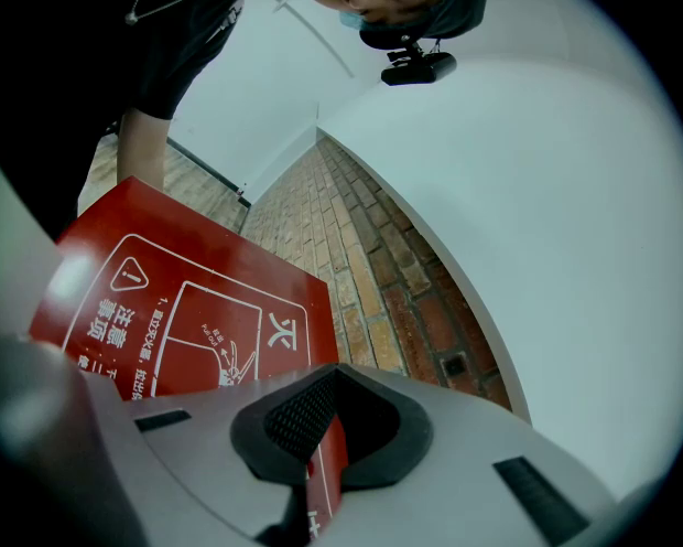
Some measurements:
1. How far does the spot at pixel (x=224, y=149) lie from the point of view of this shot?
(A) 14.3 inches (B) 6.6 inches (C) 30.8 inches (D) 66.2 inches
D
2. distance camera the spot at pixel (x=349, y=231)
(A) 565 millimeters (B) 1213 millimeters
A
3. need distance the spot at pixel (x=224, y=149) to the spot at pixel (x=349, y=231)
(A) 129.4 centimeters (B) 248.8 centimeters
B
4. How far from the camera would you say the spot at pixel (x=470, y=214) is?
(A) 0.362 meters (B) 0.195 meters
B
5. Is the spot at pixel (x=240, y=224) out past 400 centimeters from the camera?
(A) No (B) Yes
A
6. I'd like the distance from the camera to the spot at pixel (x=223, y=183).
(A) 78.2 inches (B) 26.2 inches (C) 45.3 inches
A
